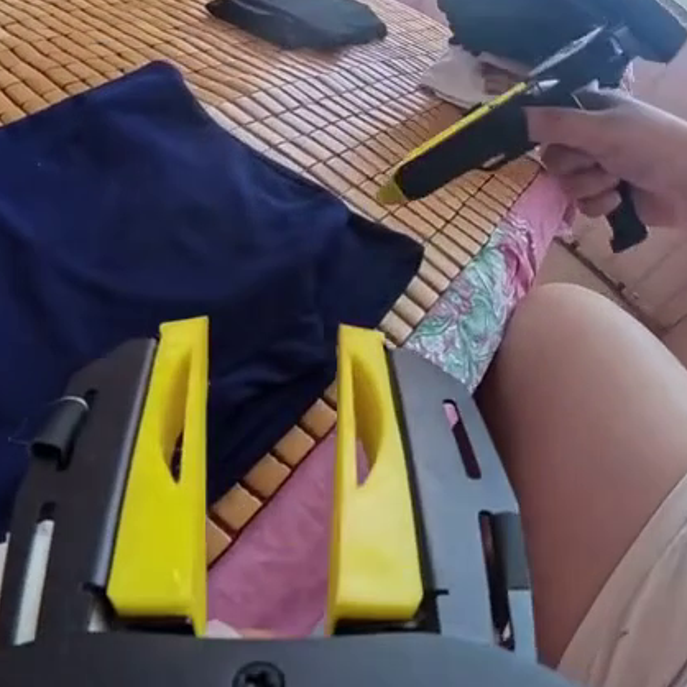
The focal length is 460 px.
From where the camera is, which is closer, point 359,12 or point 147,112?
point 147,112

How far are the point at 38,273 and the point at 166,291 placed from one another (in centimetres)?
10.6

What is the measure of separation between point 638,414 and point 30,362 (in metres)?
0.499

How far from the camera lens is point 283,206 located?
0.438 m

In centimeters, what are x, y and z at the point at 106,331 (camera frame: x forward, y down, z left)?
(30.7, -0.8, 17.2)

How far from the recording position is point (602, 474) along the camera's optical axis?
370 mm

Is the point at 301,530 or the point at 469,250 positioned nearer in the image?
the point at 301,530

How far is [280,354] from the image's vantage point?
354mm

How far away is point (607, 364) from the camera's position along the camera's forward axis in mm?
429

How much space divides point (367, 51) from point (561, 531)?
891 mm

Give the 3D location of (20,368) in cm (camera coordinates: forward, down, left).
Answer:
(26.8, 2.0, 22.1)

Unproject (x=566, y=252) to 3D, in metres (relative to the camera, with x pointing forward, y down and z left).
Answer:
(2.162, -0.438, -1.123)

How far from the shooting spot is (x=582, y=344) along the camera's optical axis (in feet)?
1.513

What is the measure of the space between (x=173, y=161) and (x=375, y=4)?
1.057 metres

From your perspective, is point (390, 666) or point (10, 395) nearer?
point (390, 666)

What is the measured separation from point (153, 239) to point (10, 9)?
68.3 centimetres

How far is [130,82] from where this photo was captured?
45.5 centimetres

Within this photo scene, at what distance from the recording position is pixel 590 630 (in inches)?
11.78

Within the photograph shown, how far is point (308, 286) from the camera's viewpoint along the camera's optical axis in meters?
0.397

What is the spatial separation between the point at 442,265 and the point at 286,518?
0.326 m

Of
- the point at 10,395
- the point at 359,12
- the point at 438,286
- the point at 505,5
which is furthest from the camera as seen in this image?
the point at 359,12

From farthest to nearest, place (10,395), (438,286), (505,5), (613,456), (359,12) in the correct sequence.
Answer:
(359,12), (505,5), (438,286), (613,456), (10,395)

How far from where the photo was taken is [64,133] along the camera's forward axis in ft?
1.291
